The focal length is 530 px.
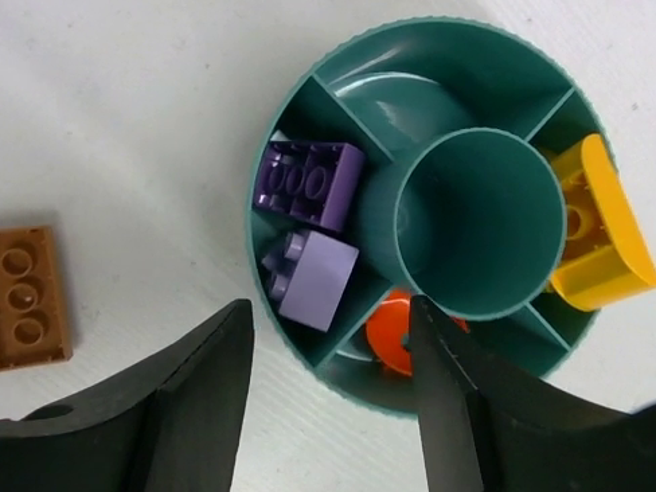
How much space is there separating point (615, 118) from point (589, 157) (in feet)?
0.48

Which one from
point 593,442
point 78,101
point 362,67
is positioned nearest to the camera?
point 593,442

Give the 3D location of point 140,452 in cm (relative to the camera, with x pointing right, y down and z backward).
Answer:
(-2.5, 2.7, -7.1)

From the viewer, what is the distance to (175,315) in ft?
0.88

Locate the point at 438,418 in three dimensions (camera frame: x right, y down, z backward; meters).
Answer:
(0.020, 0.032, -0.097)

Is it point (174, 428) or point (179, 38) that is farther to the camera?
point (179, 38)

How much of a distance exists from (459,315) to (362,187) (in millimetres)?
61

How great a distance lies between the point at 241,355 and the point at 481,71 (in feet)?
0.54

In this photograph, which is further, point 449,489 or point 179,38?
point 179,38

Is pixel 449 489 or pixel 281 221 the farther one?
pixel 281 221

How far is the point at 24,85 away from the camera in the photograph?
9.74 inches

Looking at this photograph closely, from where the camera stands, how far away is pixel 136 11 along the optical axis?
25.5 cm

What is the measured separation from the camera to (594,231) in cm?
19.0

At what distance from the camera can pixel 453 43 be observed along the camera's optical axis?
0.679 ft

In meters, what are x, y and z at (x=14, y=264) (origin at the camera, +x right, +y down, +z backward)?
(-0.142, 0.008, -0.244)

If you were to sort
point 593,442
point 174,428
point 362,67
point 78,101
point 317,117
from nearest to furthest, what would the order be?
point 593,442 < point 174,428 < point 317,117 < point 362,67 < point 78,101

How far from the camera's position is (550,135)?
0.22 metres

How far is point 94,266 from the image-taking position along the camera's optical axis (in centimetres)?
25.9

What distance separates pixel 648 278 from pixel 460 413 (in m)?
0.14

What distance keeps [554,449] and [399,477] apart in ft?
0.92

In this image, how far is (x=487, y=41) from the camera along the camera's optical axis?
199 millimetres

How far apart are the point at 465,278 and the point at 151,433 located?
6.48 inches

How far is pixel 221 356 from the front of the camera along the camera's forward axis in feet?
0.36
